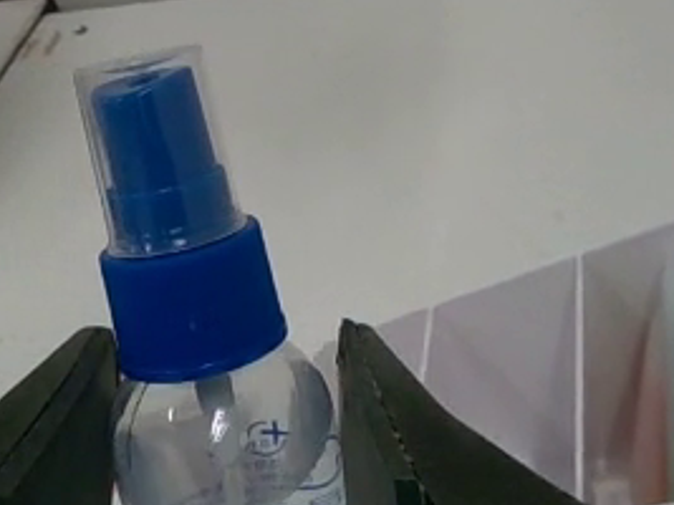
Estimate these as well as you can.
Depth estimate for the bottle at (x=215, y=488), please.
5.1 in

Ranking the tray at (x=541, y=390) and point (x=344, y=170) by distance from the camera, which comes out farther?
point (x=344, y=170)

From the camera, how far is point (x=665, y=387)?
12.2 in

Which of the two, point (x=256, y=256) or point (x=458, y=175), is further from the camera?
point (x=458, y=175)

